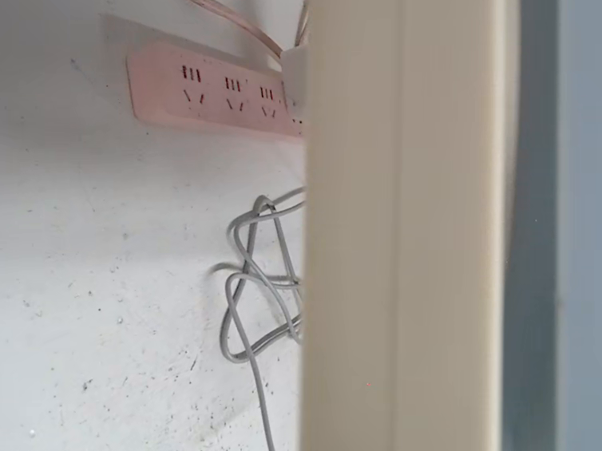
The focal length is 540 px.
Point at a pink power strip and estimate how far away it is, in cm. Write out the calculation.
Location: (193, 91)
Edges: (210, 130), (220, 60)
Size in the image = sqrt((220 - 210)^2 + (130 - 60)^2) = 71 px
Physical size ≈ 5.0 cm
Distance from the camera = focal length * physical size / size in the image = 540 * 5.0 / 71 = 38.0 cm
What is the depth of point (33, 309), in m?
0.28
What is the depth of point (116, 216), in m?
0.33
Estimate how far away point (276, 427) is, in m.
0.45
